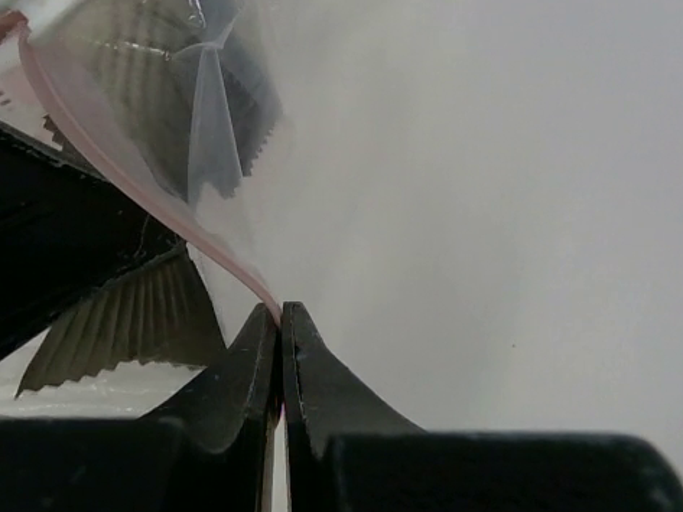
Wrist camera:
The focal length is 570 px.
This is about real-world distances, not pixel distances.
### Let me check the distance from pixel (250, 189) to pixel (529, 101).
213 millimetres

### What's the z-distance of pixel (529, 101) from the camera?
420 millimetres

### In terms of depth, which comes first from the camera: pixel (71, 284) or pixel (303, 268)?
Pixel (71, 284)

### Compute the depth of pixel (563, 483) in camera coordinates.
34 millimetres

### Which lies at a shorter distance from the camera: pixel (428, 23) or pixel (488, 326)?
Pixel (488, 326)

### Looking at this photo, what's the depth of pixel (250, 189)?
380 millimetres

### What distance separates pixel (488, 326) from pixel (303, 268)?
122 millimetres

